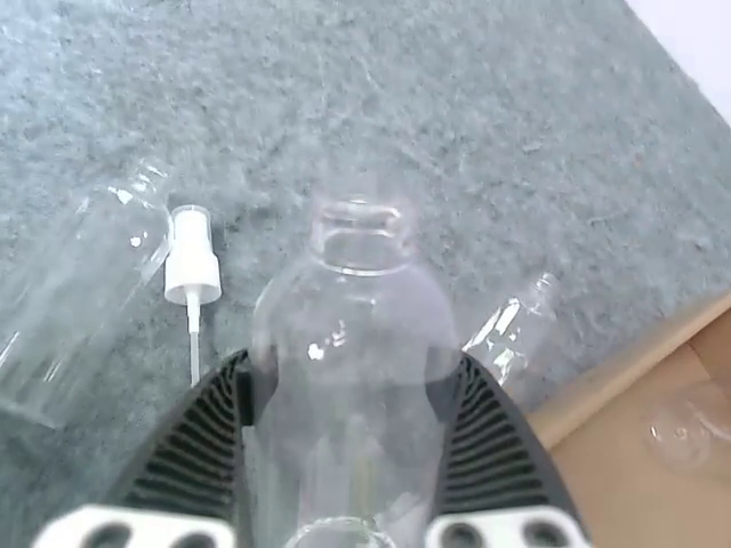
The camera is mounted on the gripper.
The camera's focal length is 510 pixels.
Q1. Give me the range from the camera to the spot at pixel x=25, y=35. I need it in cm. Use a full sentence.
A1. The spot at pixel x=25, y=35 lies at roughly 26.0cm from the camera.

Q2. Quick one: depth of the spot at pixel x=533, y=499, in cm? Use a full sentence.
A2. The spot at pixel x=533, y=499 has a depth from the camera of 8.4cm.

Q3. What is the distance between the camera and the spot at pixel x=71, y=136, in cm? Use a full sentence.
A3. The distance from the camera to the spot at pixel x=71, y=136 is 24.5cm.

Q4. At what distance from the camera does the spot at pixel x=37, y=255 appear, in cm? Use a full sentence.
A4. The camera is separated from the spot at pixel x=37, y=255 by 22.1cm.

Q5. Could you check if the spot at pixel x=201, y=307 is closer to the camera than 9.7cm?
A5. No

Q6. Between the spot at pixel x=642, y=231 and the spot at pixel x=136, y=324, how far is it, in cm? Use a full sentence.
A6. distance from the spot at pixel x=136, y=324 to the spot at pixel x=642, y=231 is roughly 29.5cm

